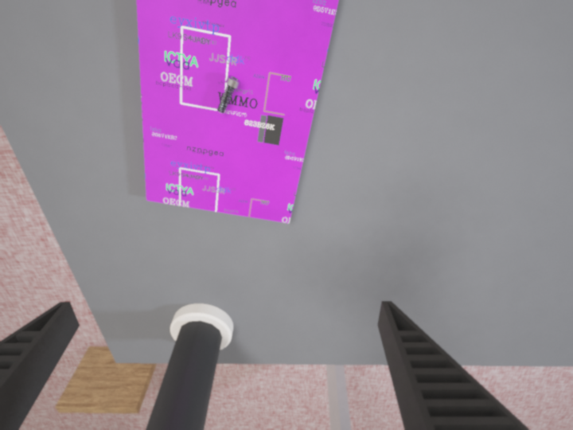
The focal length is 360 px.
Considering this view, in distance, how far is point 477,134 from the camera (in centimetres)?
36.8

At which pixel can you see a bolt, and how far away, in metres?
(228, 92), 0.331 metres

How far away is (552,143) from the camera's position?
37.2 centimetres

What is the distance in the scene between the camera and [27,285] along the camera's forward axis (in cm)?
179.6

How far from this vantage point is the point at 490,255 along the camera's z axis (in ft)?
1.494

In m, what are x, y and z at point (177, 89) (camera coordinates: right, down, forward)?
(-0.103, -0.118, 0.341)

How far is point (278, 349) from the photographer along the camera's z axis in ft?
1.886

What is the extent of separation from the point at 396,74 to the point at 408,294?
0.972ft

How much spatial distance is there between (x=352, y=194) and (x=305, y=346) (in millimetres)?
283

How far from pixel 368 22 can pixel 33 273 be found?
1985 mm

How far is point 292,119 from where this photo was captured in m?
0.353

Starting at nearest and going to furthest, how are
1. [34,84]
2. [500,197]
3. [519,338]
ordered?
[34,84], [500,197], [519,338]

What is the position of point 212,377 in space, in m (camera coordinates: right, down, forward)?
(-0.096, 0.210, 0.464)

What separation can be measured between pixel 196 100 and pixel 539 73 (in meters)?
0.322

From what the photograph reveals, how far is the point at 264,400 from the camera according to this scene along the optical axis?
2.316 m

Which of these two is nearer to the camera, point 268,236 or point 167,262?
point 268,236

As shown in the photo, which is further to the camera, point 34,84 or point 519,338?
point 519,338

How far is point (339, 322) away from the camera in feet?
1.751

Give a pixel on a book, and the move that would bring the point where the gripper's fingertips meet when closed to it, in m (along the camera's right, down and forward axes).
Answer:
(257, 115), offset (-0.010, -0.129, 0.238)
